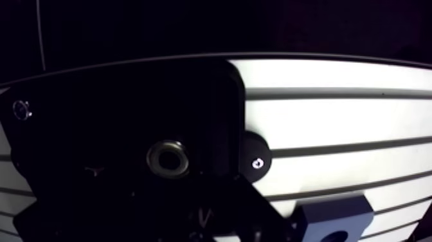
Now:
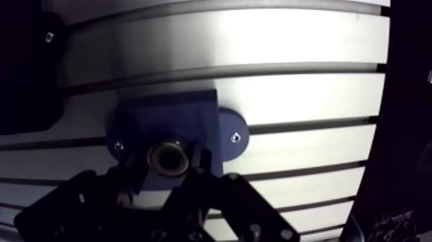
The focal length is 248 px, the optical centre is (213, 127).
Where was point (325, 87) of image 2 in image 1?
[416, 185]
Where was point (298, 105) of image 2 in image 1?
[400, 197]
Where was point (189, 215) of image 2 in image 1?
on the gripper
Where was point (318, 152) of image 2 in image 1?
[398, 220]
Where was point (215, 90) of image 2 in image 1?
[365, 197]
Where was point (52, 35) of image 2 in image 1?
[261, 162]
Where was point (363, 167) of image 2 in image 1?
[417, 223]
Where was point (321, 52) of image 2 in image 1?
[423, 167]
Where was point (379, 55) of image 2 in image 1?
out of view
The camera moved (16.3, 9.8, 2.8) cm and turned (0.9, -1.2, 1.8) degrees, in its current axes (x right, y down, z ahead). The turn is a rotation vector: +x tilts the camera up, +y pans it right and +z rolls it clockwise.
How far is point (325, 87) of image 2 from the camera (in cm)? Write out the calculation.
Same point in image 1: (416, 185)
Lens distortion: too large to triangulate
Depth ≈ 18.2 cm
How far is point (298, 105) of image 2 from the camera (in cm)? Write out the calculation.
Same point in image 1: (400, 197)
Lens distortion: too large to triangulate
Depth ≈ 18.9 cm
